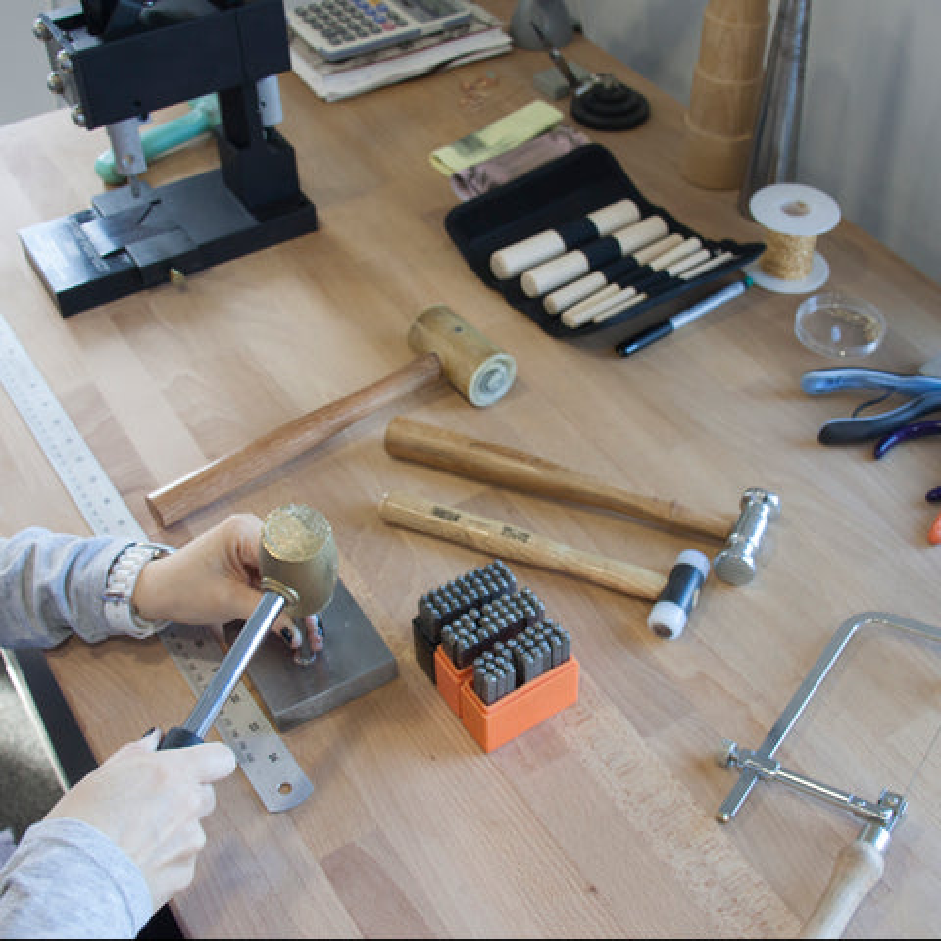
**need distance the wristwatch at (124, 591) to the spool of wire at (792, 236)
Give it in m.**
0.61 metres

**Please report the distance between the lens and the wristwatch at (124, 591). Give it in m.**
1.15 metres

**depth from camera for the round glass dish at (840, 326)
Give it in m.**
1.40 metres

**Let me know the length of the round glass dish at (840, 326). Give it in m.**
0.07 metres

